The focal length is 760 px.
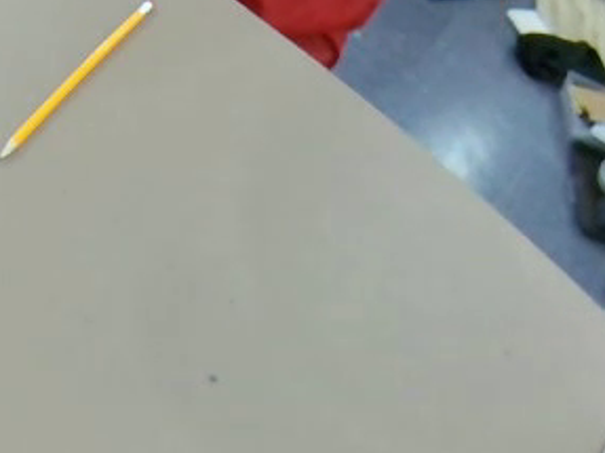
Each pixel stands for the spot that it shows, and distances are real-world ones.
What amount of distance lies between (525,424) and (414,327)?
4.09 inches

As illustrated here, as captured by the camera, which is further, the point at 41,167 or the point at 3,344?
the point at 41,167

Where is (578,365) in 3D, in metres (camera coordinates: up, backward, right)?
(-0.097, -0.539, 0.208)

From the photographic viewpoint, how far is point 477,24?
2148 millimetres

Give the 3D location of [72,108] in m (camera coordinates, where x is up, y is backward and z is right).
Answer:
(0.084, -0.504, -0.154)

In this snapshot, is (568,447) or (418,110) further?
(418,110)

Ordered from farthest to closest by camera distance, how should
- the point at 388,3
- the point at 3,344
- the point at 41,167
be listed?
the point at 388,3, the point at 41,167, the point at 3,344

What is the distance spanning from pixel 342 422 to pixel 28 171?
255 mm

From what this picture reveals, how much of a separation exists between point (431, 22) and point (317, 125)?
1634 mm

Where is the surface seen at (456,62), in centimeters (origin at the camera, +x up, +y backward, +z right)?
(45.2, -203.0, 42.1)

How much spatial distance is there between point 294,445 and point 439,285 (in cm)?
16.2

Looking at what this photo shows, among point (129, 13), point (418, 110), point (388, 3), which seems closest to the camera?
point (129, 13)

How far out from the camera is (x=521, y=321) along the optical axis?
53.9 centimetres

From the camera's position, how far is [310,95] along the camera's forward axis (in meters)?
0.575

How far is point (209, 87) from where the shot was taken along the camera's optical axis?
549mm

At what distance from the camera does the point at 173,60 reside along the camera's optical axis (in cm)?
55.1

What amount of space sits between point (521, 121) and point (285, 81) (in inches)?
61.93

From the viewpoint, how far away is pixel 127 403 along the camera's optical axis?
418 mm

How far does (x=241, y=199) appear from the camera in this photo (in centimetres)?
51.0

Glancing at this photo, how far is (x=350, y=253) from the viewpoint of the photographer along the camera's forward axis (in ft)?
1.696

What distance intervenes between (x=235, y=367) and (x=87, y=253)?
4.51 inches

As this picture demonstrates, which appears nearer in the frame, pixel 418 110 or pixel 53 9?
pixel 53 9

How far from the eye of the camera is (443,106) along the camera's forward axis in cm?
193.1
